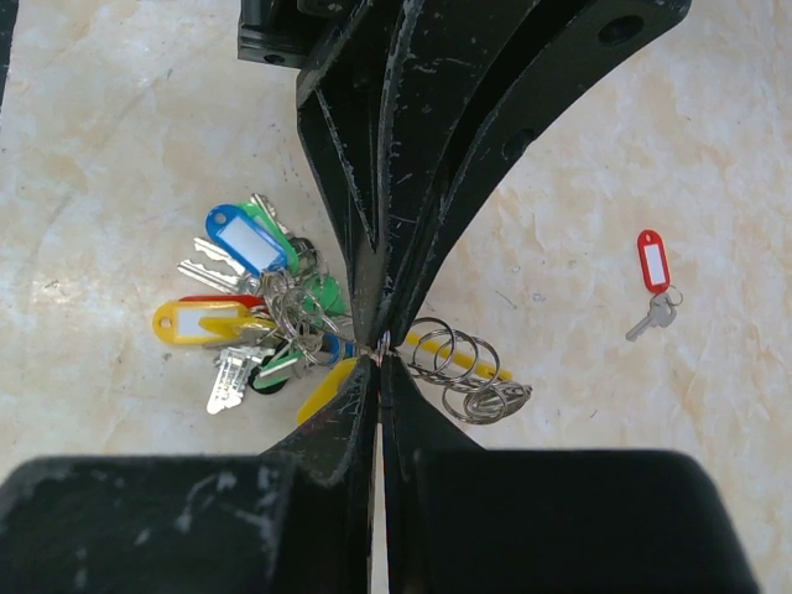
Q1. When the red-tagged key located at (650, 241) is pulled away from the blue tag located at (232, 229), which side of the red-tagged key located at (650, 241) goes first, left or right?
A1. Right

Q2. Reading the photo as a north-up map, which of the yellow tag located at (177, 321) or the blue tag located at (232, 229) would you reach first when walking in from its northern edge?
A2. The blue tag

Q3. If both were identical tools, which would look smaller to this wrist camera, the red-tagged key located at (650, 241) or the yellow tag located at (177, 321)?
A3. The red-tagged key

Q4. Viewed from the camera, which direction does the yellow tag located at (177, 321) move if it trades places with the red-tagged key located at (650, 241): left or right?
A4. Right

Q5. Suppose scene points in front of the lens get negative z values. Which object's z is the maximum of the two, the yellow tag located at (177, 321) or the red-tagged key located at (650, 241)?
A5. The yellow tag

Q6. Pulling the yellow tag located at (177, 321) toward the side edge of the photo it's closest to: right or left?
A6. Left

